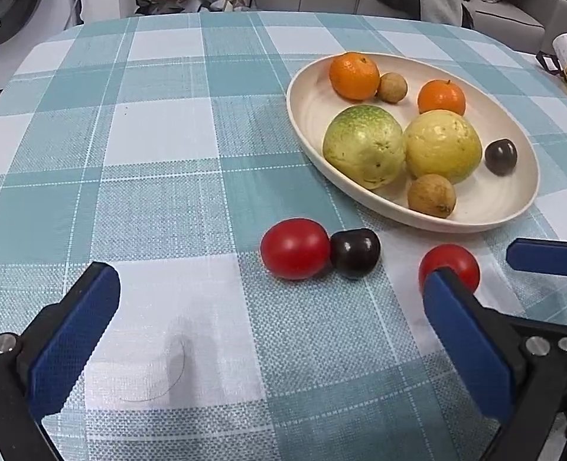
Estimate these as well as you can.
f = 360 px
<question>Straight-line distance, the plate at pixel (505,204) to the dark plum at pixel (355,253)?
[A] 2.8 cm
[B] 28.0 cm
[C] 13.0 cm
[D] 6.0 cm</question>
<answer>[C]</answer>
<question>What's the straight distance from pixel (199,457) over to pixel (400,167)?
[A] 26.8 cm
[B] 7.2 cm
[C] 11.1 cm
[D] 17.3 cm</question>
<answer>[D]</answer>
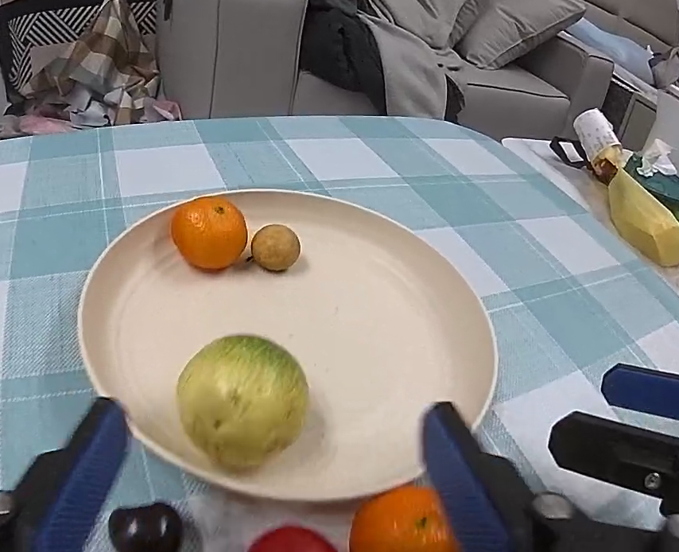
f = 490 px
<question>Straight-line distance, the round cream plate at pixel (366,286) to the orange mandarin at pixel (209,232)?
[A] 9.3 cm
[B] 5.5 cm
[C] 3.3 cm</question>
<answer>[A]</answer>
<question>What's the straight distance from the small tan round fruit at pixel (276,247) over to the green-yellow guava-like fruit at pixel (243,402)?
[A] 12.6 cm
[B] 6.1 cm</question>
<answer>[A]</answer>
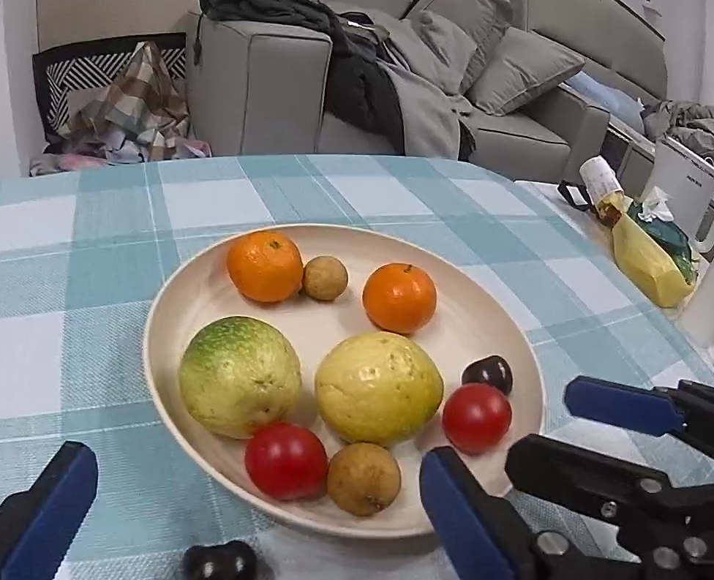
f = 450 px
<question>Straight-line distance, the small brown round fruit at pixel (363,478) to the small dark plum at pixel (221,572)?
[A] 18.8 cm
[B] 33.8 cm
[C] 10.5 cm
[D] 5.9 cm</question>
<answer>[D]</answer>
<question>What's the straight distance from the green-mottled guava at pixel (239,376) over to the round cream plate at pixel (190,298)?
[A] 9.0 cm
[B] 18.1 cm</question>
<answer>[A]</answer>
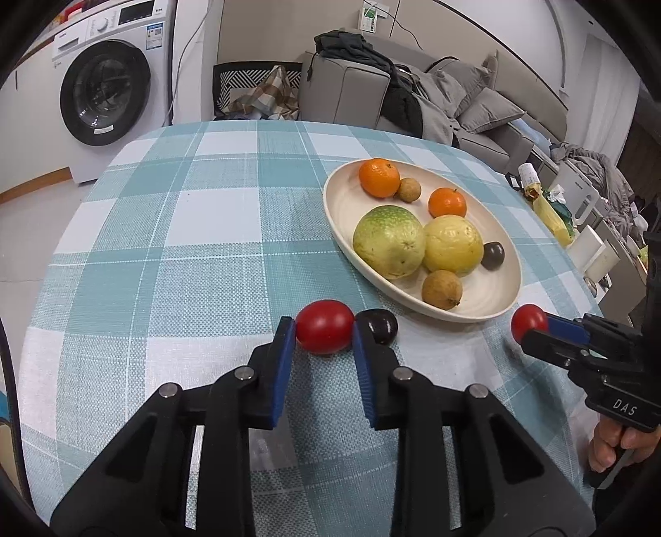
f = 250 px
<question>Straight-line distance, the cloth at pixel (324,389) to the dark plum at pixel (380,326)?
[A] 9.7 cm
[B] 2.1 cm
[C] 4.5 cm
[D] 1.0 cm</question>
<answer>[C]</answer>
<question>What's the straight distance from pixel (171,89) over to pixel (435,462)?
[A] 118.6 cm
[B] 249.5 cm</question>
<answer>[A]</answer>
